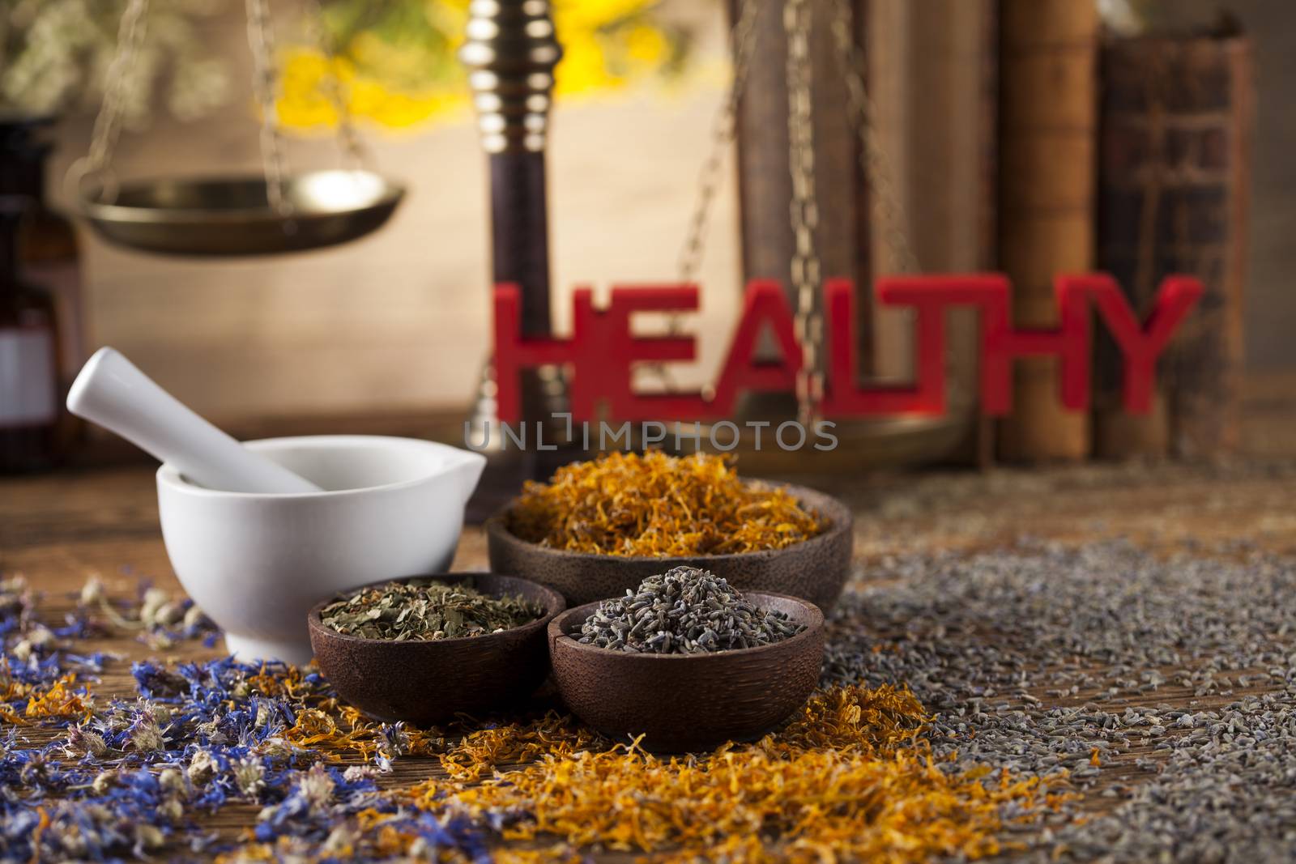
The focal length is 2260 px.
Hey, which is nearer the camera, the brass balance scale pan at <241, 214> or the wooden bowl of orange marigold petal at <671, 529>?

The wooden bowl of orange marigold petal is nearer.

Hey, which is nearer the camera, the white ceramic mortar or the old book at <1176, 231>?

The white ceramic mortar is nearer.

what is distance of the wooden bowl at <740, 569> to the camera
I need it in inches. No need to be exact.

Roughly 29 in.

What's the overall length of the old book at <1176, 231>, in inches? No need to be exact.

I make the old book at <1176, 231> about 8 in.

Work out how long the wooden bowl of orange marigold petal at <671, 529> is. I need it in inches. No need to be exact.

5 in.

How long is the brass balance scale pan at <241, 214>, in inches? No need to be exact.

Probably 5 in.

